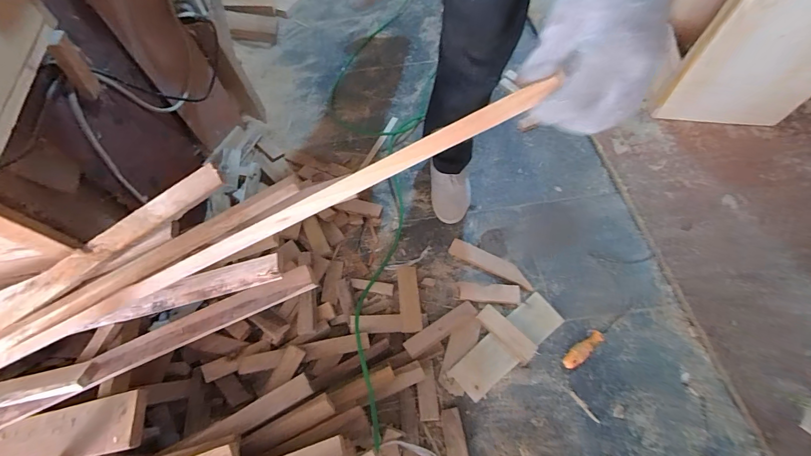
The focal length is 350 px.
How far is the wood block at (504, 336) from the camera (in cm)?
71.3
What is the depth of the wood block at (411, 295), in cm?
77.0
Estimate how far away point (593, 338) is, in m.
0.708
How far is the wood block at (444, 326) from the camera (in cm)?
72.5
